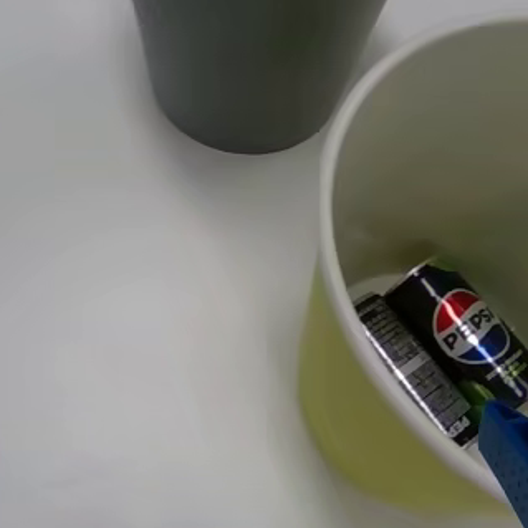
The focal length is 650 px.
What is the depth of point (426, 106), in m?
0.302
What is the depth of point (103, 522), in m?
0.381
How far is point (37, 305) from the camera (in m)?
0.436
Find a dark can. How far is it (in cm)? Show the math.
Position in the image: (442, 310)
Opposite edges: (412, 272), (522, 404)
Span in the image = sqrt((522 - 412)^2 + (404 - 272)^2) = 172 px
Real span ≈ 10.2 cm
Depth = focal length * real span / span in the image = 650 * 10.2 / 172 = 38.5 cm
